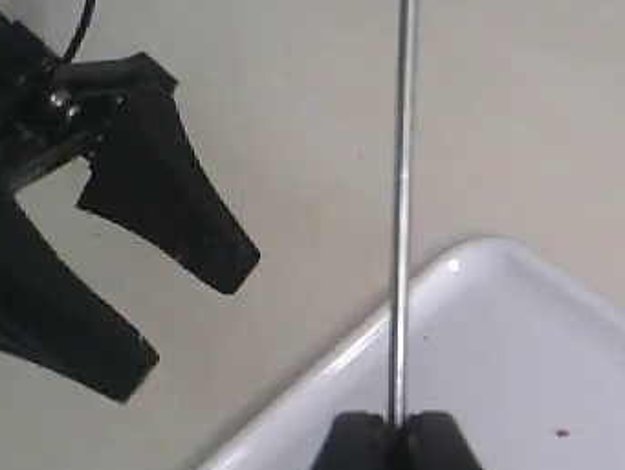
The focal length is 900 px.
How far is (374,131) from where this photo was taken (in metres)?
0.549

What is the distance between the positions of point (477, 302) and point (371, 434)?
32.2cm

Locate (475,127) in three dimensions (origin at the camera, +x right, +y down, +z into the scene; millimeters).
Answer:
(92, -61, 505)

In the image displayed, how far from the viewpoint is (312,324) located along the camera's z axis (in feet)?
1.534

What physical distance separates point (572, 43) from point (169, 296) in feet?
0.913

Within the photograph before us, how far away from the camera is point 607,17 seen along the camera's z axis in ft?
1.676

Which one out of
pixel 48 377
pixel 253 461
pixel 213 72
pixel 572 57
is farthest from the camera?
pixel 213 72

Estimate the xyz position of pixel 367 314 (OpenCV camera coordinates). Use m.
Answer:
(0.028, 0.040, 0.453)

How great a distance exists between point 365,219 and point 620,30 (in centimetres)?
17.9

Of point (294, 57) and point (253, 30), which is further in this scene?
point (253, 30)

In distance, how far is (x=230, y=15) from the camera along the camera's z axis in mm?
750

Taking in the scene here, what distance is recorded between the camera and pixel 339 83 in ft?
1.980

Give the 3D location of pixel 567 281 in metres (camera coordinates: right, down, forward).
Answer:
(0.114, 0.021, 0.396)

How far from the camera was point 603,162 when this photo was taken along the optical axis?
1.440ft

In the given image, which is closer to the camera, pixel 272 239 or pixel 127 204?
pixel 127 204

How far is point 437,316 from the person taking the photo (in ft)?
1.403

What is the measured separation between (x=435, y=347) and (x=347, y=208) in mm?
126

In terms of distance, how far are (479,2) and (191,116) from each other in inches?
8.86

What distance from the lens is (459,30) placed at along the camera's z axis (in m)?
0.575

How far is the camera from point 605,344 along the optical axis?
0.370 metres

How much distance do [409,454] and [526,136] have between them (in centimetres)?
39.8

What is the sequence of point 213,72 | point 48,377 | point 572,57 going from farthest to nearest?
point 213,72
point 48,377
point 572,57

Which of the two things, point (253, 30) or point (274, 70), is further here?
point (253, 30)
